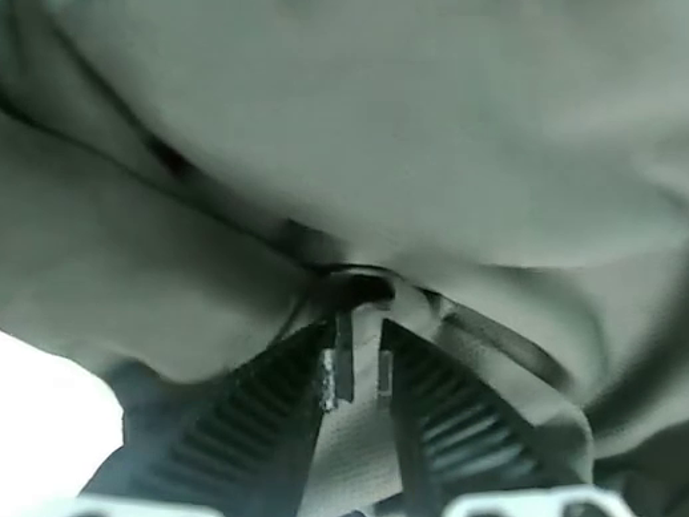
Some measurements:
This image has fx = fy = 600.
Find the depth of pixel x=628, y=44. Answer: ~0.108 meters
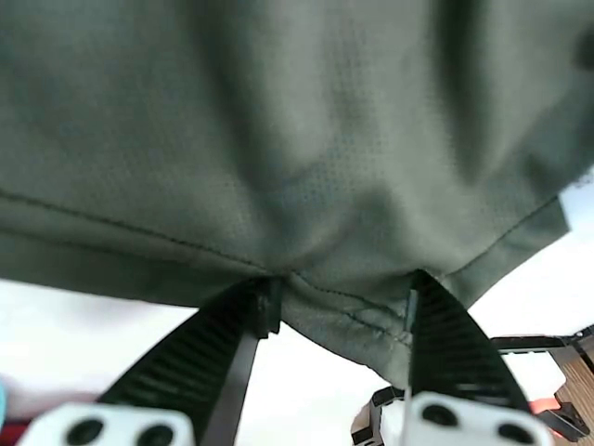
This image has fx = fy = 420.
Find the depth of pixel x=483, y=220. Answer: ~0.130 meters
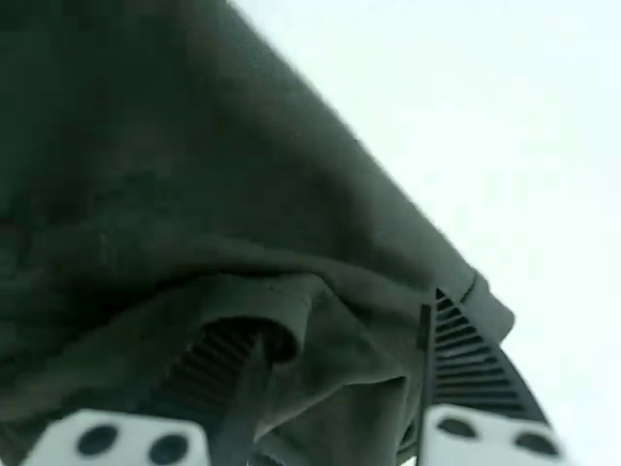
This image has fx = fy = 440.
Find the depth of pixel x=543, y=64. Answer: ~0.187 meters
